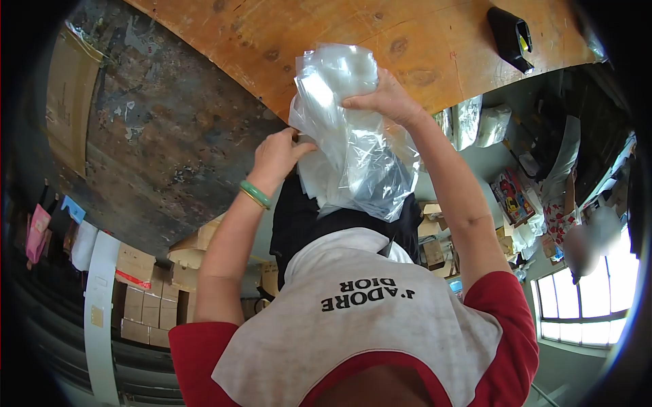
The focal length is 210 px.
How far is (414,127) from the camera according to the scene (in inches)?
11.07

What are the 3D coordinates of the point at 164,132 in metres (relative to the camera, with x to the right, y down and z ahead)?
(-0.377, -0.176, 0.364)

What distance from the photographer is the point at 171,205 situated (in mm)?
632

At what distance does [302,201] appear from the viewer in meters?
0.481

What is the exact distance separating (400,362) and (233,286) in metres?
0.271

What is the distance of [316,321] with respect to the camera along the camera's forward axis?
0.171 m

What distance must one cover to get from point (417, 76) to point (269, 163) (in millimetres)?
319

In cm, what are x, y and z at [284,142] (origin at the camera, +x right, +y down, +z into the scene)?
(-6.7, -10.9, 34.0)

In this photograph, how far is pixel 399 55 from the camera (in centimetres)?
27.4

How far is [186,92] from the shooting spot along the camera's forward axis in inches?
11.77

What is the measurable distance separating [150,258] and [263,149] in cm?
160.6

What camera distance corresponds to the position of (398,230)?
1.319ft

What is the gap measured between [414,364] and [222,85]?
468mm

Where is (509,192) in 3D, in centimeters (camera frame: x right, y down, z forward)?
(162.2, -12.4, 128.3)

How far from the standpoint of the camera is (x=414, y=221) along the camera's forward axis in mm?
422

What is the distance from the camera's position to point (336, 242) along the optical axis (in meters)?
0.367
